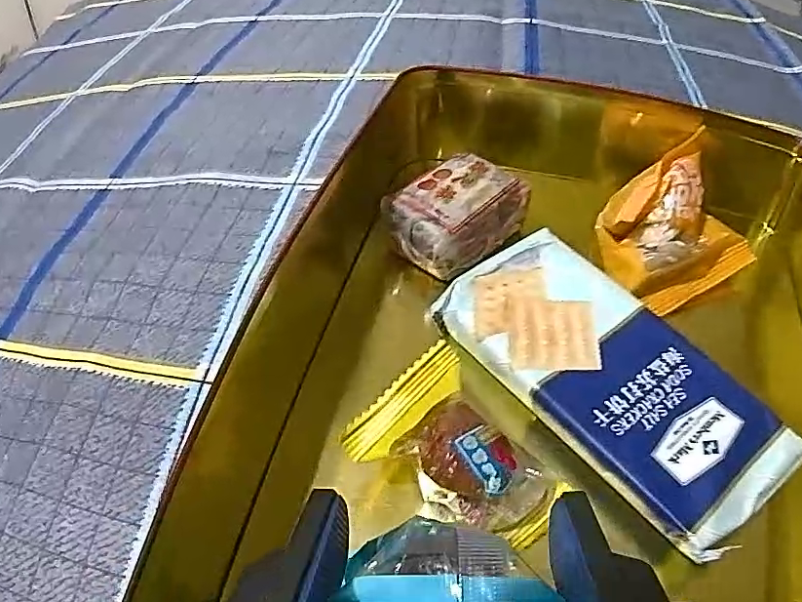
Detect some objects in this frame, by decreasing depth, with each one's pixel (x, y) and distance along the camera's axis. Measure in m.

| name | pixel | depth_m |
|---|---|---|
| red white wrapped snack | [454, 216] | 0.202 |
| orange snack package | [656, 239] | 0.198 |
| yellow clear snack package | [469, 472] | 0.146 |
| red white wrapped snack | [471, 473] | 0.146 |

